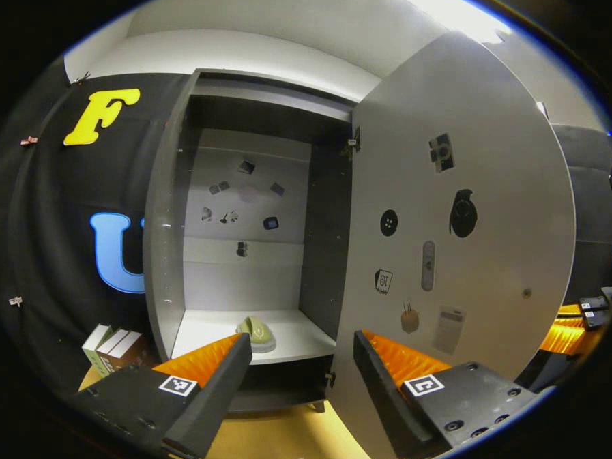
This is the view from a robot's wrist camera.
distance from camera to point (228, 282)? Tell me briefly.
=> The z-distance from the camera to point (228, 282) is 601 millimetres.
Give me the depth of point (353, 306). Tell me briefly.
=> Point (353, 306) lies at roughly 376 millimetres from the camera.
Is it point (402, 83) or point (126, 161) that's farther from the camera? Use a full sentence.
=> Between point (402, 83) and point (126, 161), the more distant from the lens is point (126, 161).
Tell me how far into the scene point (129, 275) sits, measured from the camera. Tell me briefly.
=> The depth of point (129, 275) is 590 millimetres.
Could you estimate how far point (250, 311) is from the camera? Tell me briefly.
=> Judging by eye, point (250, 311) is 622 millimetres from the camera.
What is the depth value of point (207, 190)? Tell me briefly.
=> From the lens, point (207, 190) is about 587 millimetres away.
